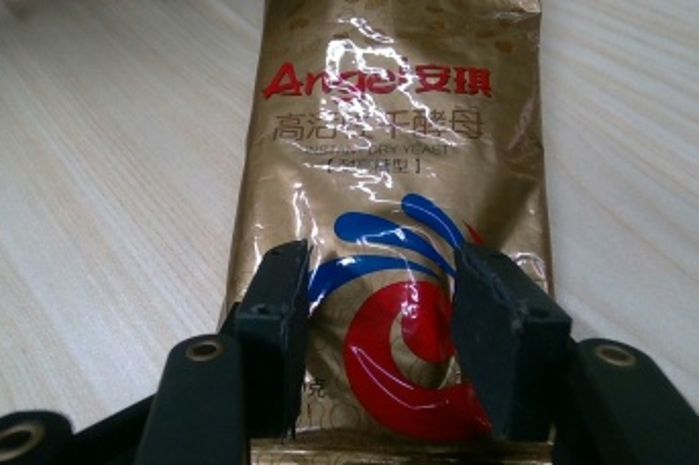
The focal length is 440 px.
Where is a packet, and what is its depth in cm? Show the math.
Position in the image: (394, 174)
Edge pixels: (233, 243), (547, 243)
Size in pixels = 547 - 233 = 314 px
True size ≈ 7.6 cm
Depth = focal length * true size / size in pixels = 440 * 7.6 / 314 = 10.6 cm
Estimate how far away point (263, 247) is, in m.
0.101
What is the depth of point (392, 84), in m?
0.111
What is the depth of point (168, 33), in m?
0.183
